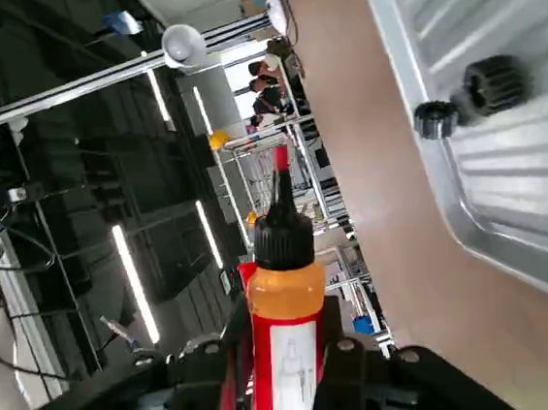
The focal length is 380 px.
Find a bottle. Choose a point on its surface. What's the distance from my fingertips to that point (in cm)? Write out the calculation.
Where the fingertips would meet: at (291, 310), depth ≈ 15.6 cm
Bottle: at (287, 281), depth ≈ 12.1 cm
Forward = object depth - fingertip depth = 12.1 - 15.6 = -3.5 cm
Right of the fingertips ≈ 0.1 cm
Down from the fingertips ≈ -2.1 cm
Total distance = √(forward² + right² + down²) = √((-3.5)² + 0.1² + (-2.1)²) = 4.1 cm
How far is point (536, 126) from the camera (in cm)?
13.5
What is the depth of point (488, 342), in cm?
28.4
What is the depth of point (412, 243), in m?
0.43
